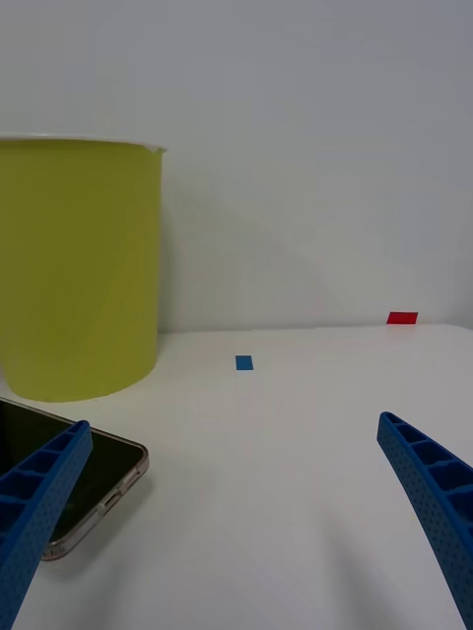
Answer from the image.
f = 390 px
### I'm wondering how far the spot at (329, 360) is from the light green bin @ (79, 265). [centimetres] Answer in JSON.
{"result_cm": 28.9}

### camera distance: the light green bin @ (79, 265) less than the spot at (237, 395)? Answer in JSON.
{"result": true}

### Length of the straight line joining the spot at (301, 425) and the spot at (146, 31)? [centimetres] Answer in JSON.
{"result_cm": 44.0}

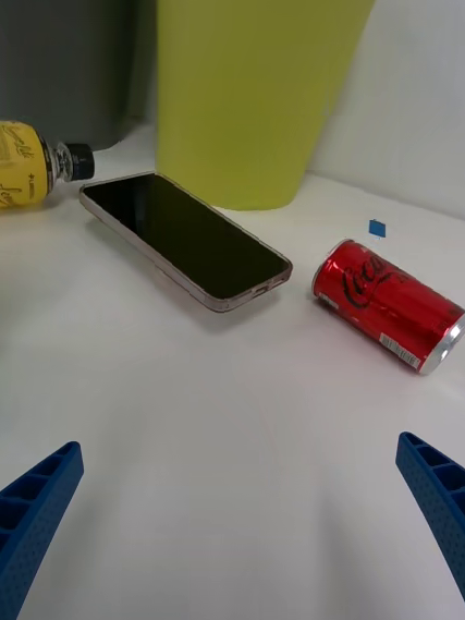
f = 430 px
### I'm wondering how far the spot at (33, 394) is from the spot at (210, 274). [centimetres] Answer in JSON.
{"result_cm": 12.7}

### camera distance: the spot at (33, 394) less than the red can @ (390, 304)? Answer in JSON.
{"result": true}

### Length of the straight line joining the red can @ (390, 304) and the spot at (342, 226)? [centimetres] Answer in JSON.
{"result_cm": 19.6}

